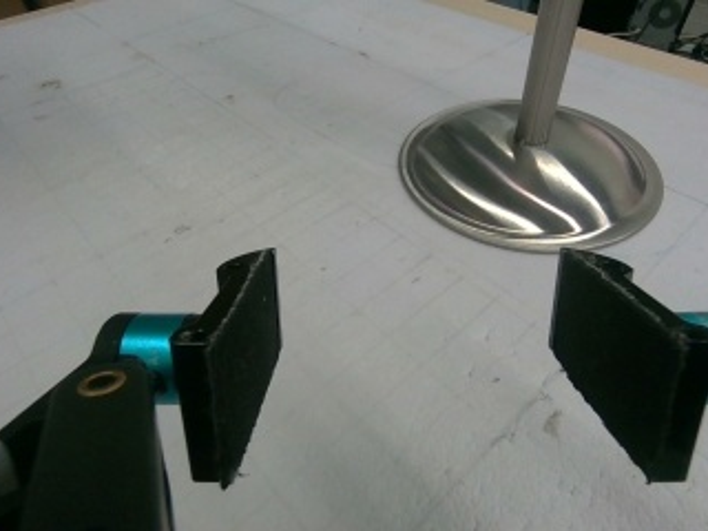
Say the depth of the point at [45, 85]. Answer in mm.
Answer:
390 millimeters
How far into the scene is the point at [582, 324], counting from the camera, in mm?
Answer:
93 millimeters
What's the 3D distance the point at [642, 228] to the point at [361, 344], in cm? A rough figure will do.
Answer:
15 centimeters
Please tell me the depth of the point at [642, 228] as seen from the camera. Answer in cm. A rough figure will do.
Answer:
24 centimeters
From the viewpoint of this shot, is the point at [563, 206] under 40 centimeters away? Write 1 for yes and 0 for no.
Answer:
1
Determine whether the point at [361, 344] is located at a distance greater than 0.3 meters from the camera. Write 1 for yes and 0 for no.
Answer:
0
